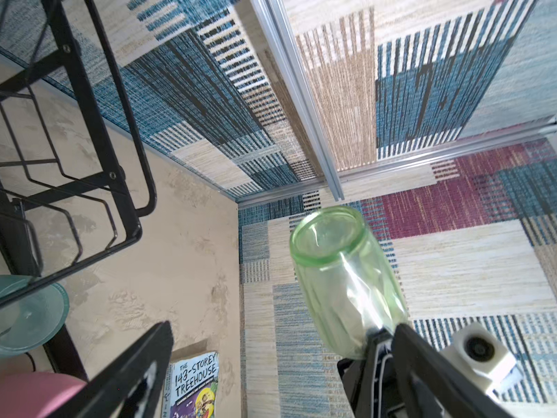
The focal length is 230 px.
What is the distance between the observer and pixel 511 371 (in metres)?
0.198

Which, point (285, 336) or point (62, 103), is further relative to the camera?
point (285, 336)

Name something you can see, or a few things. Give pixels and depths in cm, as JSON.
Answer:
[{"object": "translucent green cup", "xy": [347, 275], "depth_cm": 16.9}]

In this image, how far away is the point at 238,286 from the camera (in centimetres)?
77.2

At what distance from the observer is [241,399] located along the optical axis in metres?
0.696

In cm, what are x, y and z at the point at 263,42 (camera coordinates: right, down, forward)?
(-2.3, -24.4, 36.1)

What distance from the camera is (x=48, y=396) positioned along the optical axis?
0.741ft

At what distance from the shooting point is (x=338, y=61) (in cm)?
39.2

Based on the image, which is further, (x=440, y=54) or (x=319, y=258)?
(x=440, y=54)

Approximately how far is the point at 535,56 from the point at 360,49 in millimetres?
325

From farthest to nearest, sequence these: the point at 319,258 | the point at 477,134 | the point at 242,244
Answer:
the point at 242,244, the point at 477,134, the point at 319,258

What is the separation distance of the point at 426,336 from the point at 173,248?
0.659 metres

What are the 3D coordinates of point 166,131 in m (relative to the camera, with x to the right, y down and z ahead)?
(-0.249, -0.163, 0.526)

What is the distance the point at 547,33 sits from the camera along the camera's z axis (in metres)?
0.357

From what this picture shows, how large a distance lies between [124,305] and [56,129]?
29.1cm

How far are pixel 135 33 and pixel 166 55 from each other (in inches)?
1.75

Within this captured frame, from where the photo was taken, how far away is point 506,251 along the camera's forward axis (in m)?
0.573

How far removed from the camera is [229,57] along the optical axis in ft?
1.256
